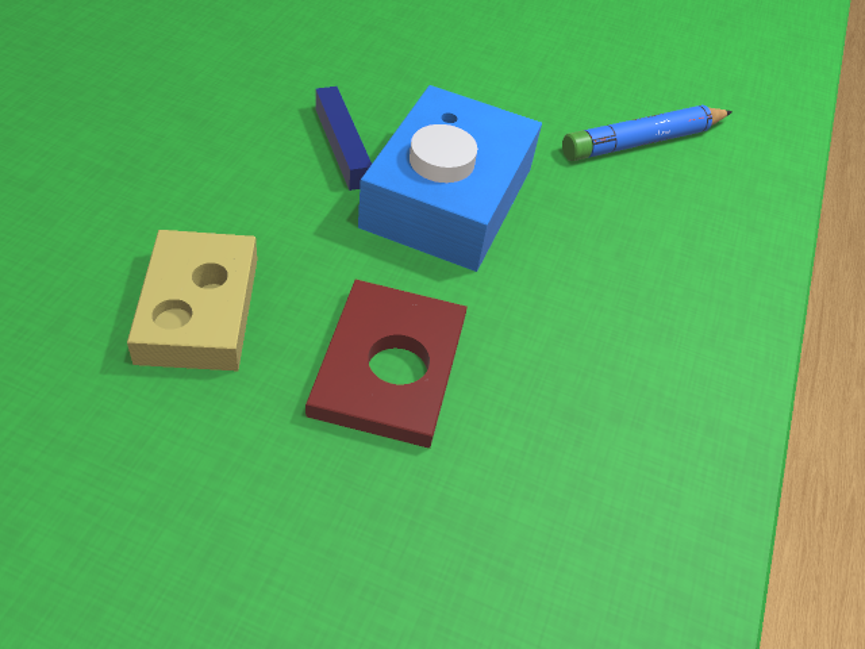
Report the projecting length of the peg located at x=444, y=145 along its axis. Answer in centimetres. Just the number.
0.9
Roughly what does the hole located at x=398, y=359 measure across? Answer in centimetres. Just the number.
2.5
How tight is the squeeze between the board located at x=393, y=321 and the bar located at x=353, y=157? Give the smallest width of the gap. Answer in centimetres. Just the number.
6.6
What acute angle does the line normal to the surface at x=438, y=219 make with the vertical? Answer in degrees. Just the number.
90
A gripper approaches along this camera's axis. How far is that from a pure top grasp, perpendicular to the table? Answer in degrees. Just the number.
40
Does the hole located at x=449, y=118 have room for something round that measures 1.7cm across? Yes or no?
No
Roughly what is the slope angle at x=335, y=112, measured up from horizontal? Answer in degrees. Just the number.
1
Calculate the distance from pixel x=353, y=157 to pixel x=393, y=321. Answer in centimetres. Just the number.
10.1
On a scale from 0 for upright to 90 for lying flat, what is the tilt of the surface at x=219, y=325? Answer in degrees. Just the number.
90
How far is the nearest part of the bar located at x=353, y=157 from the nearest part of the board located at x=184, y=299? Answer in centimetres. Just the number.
6.3
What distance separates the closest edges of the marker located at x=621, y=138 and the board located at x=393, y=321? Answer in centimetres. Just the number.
12.5
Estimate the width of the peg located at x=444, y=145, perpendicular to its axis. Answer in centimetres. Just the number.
3.0
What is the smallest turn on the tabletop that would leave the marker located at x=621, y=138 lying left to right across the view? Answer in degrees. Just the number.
24
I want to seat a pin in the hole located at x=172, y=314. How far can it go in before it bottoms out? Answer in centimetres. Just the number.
0.6
